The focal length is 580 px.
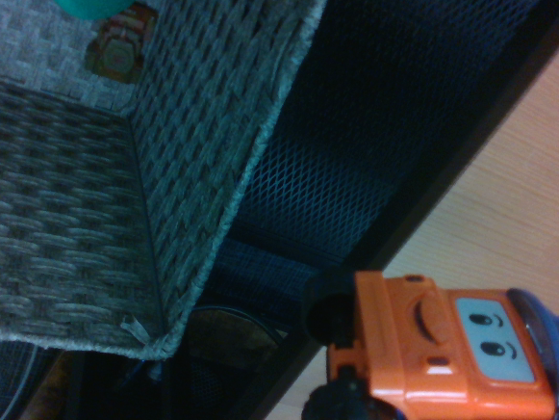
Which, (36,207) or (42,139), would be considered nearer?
(36,207)

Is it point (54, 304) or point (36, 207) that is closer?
point (54, 304)

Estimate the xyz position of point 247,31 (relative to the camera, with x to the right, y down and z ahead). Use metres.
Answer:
(-0.021, -0.117, 0.384)

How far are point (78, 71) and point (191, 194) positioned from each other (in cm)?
26.2

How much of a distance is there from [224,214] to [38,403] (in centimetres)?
50.0

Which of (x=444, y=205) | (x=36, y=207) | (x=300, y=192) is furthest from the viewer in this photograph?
(x=300, y=192)

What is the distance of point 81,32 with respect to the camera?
591 millimetres

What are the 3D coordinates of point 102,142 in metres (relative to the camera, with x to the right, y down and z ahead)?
(-0.179, -0.069, 0.595)

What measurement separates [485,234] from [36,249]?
32.7 cm

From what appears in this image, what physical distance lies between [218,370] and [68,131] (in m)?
0.35

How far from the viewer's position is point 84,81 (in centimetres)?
61.9

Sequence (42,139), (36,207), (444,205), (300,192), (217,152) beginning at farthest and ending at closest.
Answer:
(300,192), (42,139), (36,207), (217,152), (444,205)

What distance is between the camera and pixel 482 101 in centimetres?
25.0

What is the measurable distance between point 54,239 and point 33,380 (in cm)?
36.6

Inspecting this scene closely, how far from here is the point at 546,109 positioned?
0.827 feet

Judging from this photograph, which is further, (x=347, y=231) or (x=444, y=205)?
(x=347, y=231)

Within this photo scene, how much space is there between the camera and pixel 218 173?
394 millimetres

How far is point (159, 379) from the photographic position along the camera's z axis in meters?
0.67

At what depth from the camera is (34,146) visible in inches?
21.29

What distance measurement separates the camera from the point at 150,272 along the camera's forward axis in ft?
1.58

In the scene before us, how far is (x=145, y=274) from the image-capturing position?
0.48 meters

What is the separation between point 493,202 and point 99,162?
400mm

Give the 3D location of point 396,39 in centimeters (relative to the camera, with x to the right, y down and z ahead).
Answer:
(11.9, -17.4, 59.5)
